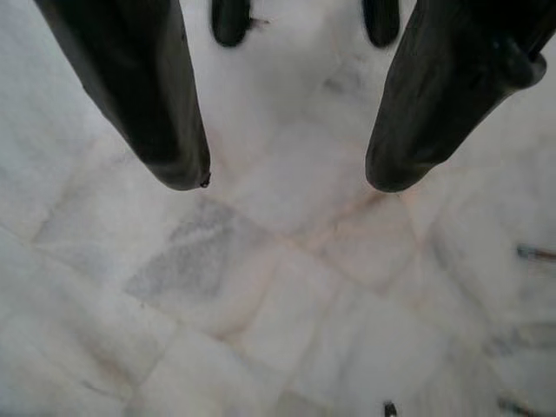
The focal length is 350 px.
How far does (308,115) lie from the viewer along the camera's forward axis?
2.181ft

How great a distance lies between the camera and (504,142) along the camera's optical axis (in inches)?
32.07

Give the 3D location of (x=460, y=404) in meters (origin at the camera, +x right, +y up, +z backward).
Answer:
(0.451, -0.475, -0.858)

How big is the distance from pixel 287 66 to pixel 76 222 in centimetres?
48.2

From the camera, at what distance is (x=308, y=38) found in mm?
639

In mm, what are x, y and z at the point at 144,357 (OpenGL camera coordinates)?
(-270, -288, -690)

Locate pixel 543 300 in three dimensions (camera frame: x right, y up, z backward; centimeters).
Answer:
(66.1, -21.7, -86.4)

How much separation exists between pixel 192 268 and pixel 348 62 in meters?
0.499

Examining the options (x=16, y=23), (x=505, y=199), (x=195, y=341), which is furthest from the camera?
(x=505, y=199)

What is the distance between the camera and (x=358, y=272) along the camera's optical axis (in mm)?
754

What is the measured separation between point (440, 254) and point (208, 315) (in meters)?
0.537

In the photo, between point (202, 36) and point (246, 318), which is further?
point (246, 318)

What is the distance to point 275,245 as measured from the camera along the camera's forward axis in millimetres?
703

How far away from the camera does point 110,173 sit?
63.0 centimetres

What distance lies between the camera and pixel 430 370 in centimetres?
83.8

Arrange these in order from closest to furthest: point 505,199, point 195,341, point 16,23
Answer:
point 16,23, point 195,341, point 505,199

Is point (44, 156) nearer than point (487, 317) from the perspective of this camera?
Yes

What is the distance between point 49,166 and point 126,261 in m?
0.214

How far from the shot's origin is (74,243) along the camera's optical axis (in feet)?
2.083

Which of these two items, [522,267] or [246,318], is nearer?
[246,318]

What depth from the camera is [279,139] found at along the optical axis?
665 mm

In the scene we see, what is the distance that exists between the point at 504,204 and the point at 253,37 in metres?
0.688

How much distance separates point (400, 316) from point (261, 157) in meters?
0.489
